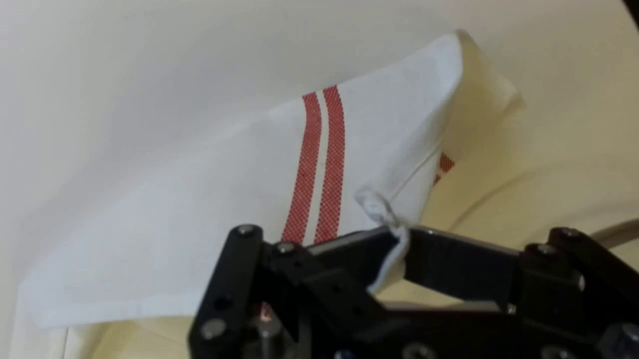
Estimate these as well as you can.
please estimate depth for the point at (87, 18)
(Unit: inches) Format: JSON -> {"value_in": 8.6}
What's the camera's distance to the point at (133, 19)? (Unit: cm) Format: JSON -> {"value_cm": 22.1}
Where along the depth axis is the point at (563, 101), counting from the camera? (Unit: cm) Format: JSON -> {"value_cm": 28.0}
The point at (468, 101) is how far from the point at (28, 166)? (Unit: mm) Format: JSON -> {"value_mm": 309}
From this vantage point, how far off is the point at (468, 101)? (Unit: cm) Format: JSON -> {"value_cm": 26.9}
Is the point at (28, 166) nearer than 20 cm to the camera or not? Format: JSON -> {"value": false}
